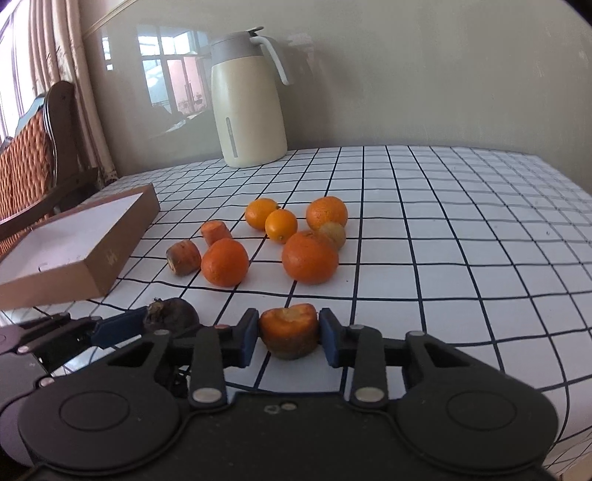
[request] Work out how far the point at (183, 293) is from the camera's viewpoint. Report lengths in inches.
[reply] It's about 8.8 inches away.
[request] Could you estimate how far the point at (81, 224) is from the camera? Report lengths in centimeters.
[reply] About 39.2 centimeters.
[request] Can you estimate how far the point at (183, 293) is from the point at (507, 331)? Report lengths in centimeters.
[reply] Somewhere around 24.8 centimeters.
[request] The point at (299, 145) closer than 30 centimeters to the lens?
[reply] no
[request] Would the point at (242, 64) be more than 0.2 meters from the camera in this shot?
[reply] yes
